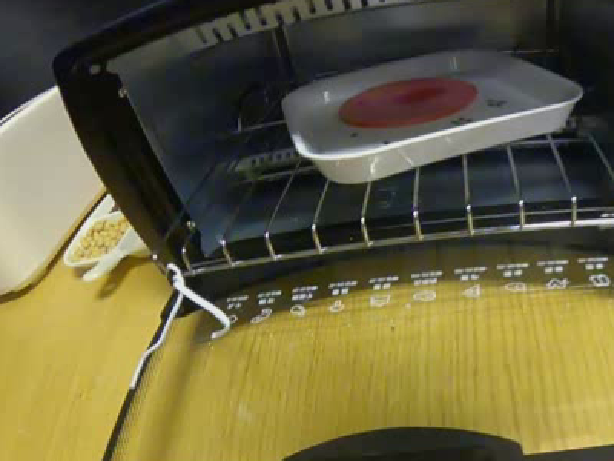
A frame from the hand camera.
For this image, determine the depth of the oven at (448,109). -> about 253 millimetres
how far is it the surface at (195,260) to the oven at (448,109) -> about 155 millimetres
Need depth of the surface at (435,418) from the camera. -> about 192 millimetres
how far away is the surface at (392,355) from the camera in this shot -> about 229 millimetres
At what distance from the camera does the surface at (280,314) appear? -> about 278 millimetres
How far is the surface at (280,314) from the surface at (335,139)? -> about 110 millimetres
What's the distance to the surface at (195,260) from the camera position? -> about 264 millimetres
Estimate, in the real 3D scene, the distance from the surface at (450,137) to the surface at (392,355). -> about 120 millimetres
